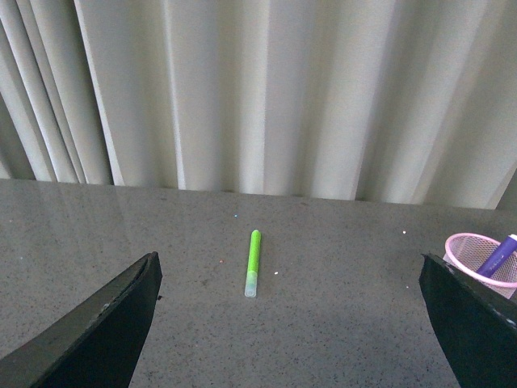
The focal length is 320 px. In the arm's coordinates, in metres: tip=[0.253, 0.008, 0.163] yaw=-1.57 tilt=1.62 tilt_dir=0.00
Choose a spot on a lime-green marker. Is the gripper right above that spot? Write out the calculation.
Lime-green marker: at (250, 291)
Where the gripper would land: below the image
Gap right in the image ≈ -0.010 m
Gap up in the image ≈ 0.255 m
Image right, in the arm's axes = (cos(yaw), sin(yaw)) = (cos(-1.57), sin(-1.57)) = (0.001, -1.000)
Image up, in the arm's axes = (-sin(yaw), cos(yaw)) = (1.000, 0.001)
Move = gap right * image right + gap up * image up = -0.010 * (0.001, -1.000) + 0.255 * (1.000, 0.001) = (0.255, 0.010) m
Goal = tip + move = (0.253, 0.008) + (0.255, 0.010) = (0.508, 0.018) m
Length of the move = sqrt(0.255^2 + 0.010^2) = 0.255 m
Lined up (within 0.02 m)? 0.255 >= 0.02, so no
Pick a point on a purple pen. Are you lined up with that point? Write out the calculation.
Purple pen: at (505, 250)
Where the gripper would land: below the image
Gap right in the image ≈ 0.312 m
Gap up in the image ≈ 0.248 m
Image right, in the arm's axes = (cos(yaw), sin(yaw)) = (cos(-1.57), sin(-1.57)) = (0.001, -1.000)
Image up, in the arm's axes = (-sin(yaw), cos(yaw)) = (1.000, 0.001)
Move = gap right * image right + gap up * image up = 0.312 * (0.001, -1.000) + 0.248 * (1.000, 0.001) = (0.248, -0.312) m
Goal = tip + move = (0.253, 0.008) + (0.248, -0.312) = (0.501, -0.304) m
Length of the move = sqrt(0.248^2 + (-0.312)^2) = 0.399 m
Lined up (within 0.02 m)? 0.399 >= 0.02, so no
